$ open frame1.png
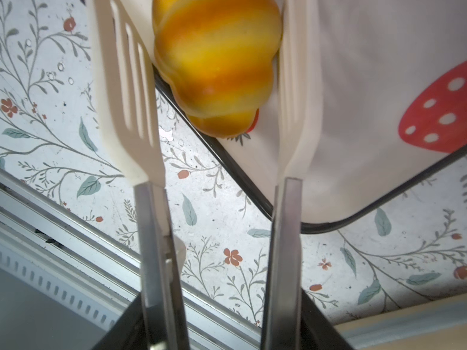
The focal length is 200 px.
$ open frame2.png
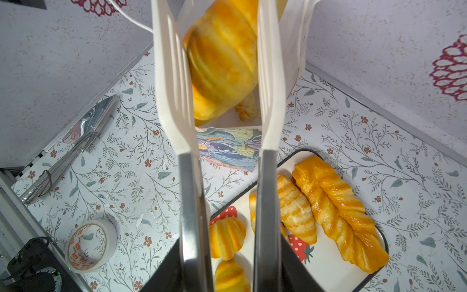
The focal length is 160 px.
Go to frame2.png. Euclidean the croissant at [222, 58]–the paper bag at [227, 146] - 13.1 cm
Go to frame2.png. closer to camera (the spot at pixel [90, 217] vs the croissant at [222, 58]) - the croissant at [222, 58]
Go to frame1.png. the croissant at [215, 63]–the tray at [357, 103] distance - 10.1 cm
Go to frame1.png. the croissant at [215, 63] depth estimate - 8.8 cm
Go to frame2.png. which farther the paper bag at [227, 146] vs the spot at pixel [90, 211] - the spot at pixel [90, 211]
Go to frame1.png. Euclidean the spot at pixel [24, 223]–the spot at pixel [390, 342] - 36.5 cm
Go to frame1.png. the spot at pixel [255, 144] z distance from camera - 15.1 cm
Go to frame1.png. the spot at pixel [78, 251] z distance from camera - 21.5 cm
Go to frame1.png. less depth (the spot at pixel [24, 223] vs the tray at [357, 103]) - the tray at [357, 103]
